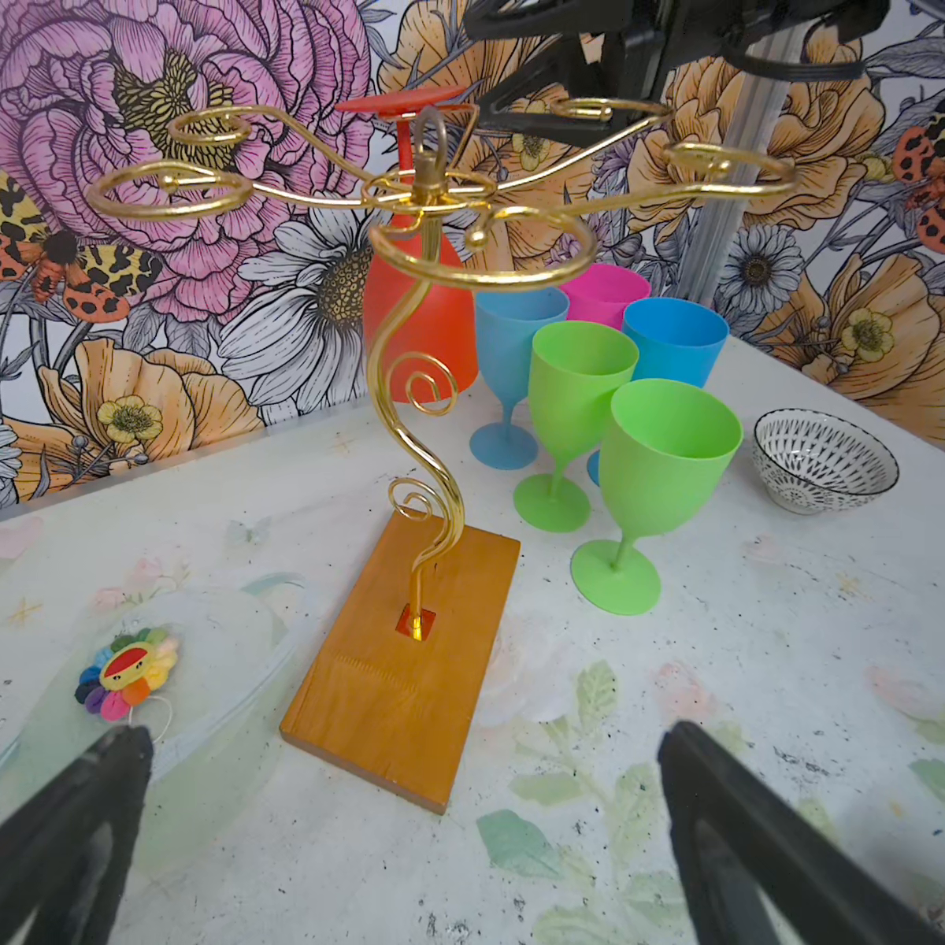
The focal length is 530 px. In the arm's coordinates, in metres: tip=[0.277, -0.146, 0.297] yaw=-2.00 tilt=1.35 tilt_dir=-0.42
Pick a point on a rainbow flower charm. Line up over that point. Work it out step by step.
Rainbow flower charm: pixel (116, 683)
Spot straight below the gripper: below the image
Offset right in the image ≈ -0.211 m
Offset up in the image ≈ 0.164 m
Image right, in the arm's axes = (cos(yaw), sin(yaw)) = (cos(-2.00), sin(-2.00)) = (-0.416, -0.909)
Image up, in the arm's axes = (-sin(yaw), cos(yaw)) = (0.909, -0.416)
Move = offset right * image right + offset up * image up = -0.211 * (-0.416, -0.909) + 0.164 * (0.909, -0.416) = (0.237, 0.124) m
Goal = tip + move = (0.277, -0.146) + (0.237, 0.124) = (0.514, -0.022) m
Length of the move = sqrt(0.237^2 + 0.124^2) = 0.267 m
Lined up before moving (within 0.02 m)? 0.267 >= 0.02, so no
